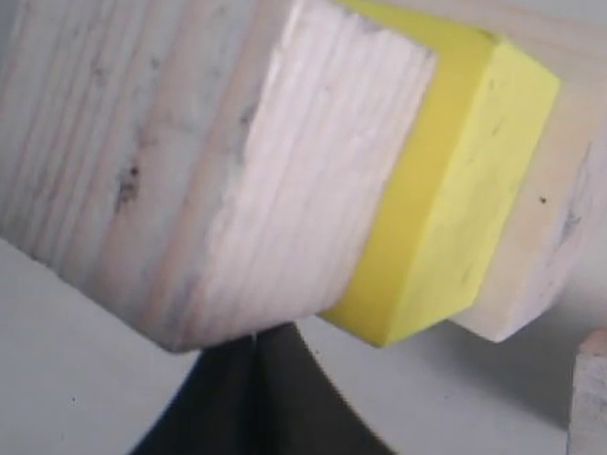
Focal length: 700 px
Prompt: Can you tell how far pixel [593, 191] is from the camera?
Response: around 20.6 cm

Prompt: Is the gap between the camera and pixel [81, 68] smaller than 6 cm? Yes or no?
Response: no

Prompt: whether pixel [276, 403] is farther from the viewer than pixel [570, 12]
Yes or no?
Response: no

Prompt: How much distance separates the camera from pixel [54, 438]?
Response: around 38.2 cm

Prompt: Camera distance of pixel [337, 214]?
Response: around 11.5 cm

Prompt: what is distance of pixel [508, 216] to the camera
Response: around 17.6 cm

